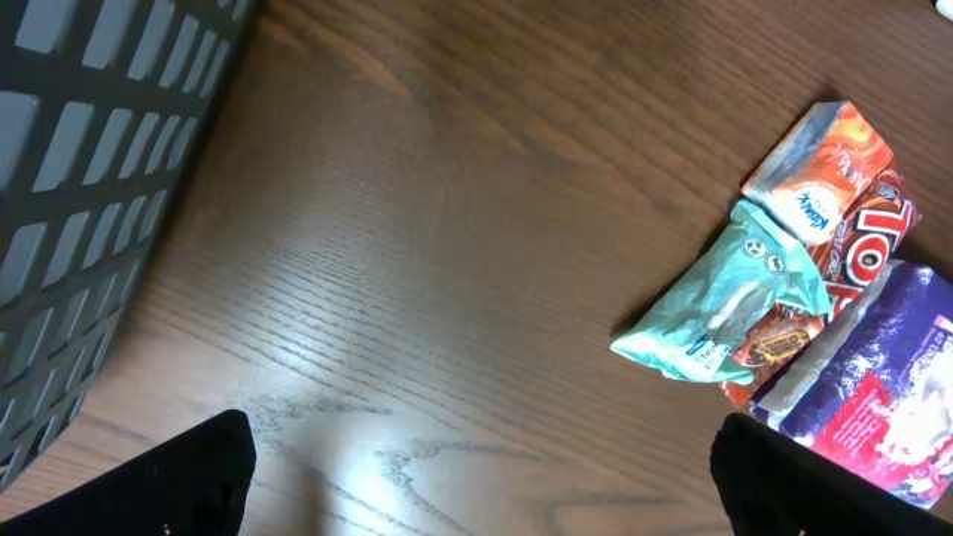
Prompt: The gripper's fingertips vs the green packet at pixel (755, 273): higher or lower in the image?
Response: Lower.

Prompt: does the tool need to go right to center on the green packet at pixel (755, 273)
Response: Yes.

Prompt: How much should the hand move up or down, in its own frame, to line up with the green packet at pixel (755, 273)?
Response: Down: 2.1 inches.

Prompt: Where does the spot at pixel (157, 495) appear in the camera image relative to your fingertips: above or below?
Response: Below.

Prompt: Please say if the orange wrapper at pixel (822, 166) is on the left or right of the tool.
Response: Right.

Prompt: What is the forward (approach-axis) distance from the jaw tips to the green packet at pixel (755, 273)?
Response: 7.1 inches.

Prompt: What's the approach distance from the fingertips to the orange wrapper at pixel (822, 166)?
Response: 8.2 inches.

